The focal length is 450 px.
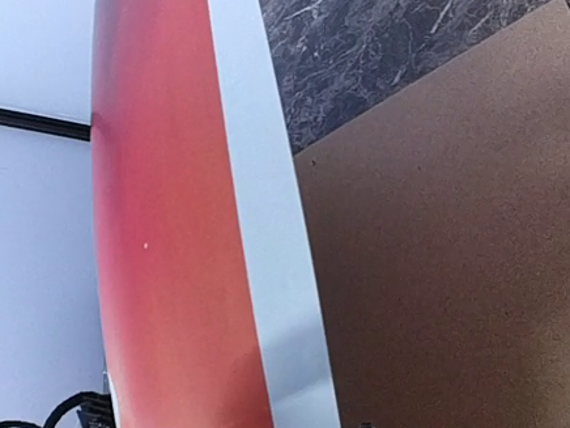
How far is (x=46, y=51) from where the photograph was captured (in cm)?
66.1

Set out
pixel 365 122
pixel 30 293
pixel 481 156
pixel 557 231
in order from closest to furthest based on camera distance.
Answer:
1. pixel 557 231
2. pixel 481 156
3. pixel 365 122
4. pixel 30 293

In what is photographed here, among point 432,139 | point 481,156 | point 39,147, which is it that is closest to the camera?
point 481,156

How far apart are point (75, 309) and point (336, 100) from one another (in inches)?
31.93

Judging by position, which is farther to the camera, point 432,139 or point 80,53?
point 80,53

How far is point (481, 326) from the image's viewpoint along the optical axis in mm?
181

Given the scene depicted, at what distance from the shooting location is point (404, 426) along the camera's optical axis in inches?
8.07

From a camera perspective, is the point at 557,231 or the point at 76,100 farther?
the point at 76,100

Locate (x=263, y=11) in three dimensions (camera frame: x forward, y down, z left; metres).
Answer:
(0.436, -0.212, 0.021)

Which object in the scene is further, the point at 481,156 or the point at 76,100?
the point at 76,100

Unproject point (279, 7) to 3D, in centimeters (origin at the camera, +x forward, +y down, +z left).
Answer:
(40.6, -20.1, 0.5)

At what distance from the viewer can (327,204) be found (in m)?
0.292

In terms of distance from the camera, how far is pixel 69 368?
849mm

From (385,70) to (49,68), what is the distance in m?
0.693

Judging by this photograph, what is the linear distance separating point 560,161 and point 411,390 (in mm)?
129

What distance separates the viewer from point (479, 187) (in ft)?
0.641

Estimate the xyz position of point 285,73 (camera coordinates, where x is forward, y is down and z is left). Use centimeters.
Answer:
(37.4, -12.0, -0.1)

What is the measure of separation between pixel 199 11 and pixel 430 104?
0.145 metres

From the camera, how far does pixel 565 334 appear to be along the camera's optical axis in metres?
0.146

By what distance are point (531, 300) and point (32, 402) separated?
0.962m

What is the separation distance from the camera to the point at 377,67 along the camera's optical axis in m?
0.273

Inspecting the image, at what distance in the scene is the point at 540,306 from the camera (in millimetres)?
158

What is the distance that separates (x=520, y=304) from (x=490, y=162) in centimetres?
6.5
